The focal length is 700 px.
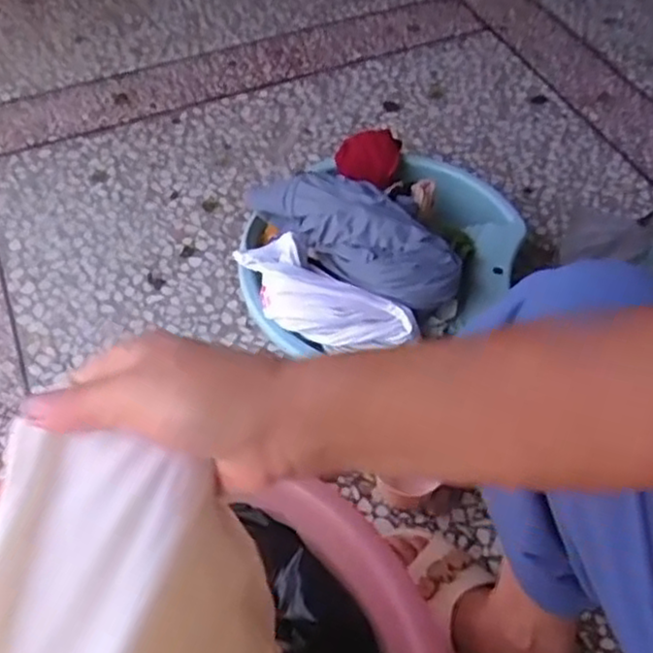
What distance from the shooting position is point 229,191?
1096 millimetres

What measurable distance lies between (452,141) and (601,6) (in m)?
0.475

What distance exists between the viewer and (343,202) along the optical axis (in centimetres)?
77.1

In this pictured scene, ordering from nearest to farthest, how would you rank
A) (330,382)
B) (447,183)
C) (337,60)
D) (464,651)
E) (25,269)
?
(330,382), (464,651), (447,183), (25,269), (337,60)

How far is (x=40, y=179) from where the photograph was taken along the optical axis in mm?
1124

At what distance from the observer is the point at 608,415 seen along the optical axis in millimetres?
293

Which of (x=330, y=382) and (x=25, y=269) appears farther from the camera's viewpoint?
(x=25, y=269)

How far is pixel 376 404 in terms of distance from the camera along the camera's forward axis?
0.968 ft

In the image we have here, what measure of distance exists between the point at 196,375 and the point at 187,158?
905 mm

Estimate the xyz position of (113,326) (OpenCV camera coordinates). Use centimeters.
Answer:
(-28.6, -0.2, 96.0)

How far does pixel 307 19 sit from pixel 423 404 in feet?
4.116

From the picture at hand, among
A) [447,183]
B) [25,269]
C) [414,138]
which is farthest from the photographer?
[414,138]

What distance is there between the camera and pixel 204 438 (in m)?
0.295

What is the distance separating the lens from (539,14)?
1.295 m

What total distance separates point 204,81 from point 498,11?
1.900 ft

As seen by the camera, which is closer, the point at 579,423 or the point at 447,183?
the point at 579,423

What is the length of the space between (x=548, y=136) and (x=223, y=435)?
1.000 m

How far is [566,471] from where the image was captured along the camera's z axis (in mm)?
306

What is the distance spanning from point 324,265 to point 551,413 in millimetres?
516

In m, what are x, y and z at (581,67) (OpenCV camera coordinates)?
(0.460, -0.467, 1.225)

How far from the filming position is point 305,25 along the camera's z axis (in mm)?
1368

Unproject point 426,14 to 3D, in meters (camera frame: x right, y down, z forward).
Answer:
(0.196, -0.611, 1.333)

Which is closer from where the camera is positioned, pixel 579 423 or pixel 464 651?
pixel 579 423
